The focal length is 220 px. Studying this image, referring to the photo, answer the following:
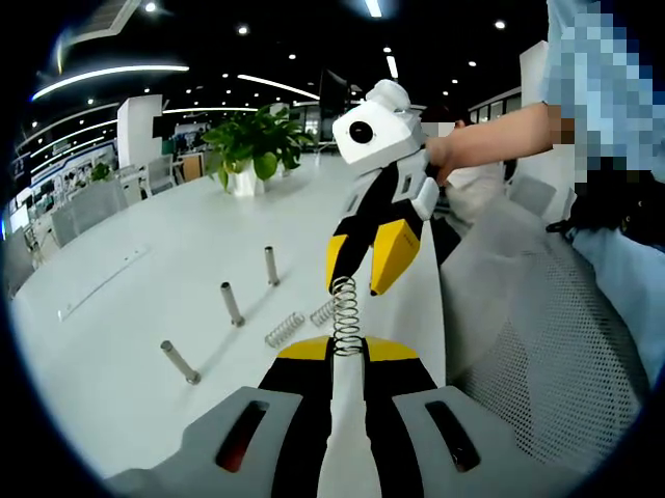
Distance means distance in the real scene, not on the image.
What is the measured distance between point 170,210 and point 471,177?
1114mm

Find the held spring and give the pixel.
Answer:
[345, 312]

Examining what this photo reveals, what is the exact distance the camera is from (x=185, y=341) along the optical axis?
188mm

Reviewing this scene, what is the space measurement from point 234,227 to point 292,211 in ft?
0.524

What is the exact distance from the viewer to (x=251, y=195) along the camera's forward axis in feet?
2.241

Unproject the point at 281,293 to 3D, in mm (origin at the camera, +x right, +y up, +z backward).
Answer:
(-80, -67, -283)

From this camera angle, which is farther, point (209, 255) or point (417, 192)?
point (209, 255)

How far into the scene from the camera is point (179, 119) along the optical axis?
389.5 cm

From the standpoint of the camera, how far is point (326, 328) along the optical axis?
23.3 centimetres

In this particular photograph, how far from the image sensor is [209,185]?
0.867 meters

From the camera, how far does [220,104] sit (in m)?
4.629

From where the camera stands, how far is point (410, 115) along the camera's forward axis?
17.3 centimetres

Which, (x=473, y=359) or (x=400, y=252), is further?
(x=473, y=359)

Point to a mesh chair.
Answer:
(540, 343)

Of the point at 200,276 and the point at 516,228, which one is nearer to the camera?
the point at 516,228

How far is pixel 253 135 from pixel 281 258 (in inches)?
16.66

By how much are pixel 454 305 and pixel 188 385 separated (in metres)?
0.332

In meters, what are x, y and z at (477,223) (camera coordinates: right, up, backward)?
(0.212, 0.030, -0.295)

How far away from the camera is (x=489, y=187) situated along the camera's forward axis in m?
0.736
